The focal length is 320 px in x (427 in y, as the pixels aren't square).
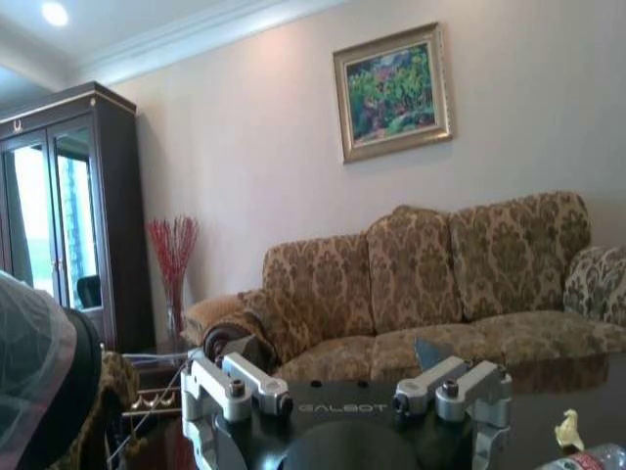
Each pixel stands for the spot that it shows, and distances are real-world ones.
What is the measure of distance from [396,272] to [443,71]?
1.168 meters

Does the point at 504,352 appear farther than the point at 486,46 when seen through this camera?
No

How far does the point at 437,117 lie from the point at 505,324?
1.216 meters

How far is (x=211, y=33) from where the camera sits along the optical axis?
271.7cm

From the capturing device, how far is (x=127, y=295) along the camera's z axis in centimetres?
253.3

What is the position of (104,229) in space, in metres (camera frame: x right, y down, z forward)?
(-1.613, -0.060, 2.406)

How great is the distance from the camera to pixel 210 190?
8.847 feet

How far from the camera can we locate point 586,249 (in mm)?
1785

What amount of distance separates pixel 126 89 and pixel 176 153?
0.705m

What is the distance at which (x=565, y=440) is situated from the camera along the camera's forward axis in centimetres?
59.8

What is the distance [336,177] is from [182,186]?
1351 mm

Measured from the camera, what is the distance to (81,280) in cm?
248.2

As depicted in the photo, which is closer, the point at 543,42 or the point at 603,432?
the point at 603,432

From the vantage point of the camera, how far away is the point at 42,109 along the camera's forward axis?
2.504 m

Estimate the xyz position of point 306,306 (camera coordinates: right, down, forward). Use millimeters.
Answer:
(-63, 335, 2134)

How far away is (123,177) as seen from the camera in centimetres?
263.1

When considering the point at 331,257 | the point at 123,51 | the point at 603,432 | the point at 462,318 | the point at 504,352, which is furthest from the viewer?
the point at 123,51

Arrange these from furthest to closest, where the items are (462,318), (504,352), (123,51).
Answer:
(123,51)
(462,318)
(504,352)

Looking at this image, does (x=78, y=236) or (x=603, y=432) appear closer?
(x=603, y=432)

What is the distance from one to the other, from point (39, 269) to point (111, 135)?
1007 millimetres

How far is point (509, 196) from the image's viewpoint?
2213 mm

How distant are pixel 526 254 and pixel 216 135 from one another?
2361 millimetres

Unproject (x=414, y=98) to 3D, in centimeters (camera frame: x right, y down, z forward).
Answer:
(73.0, -78.9, 235.7)
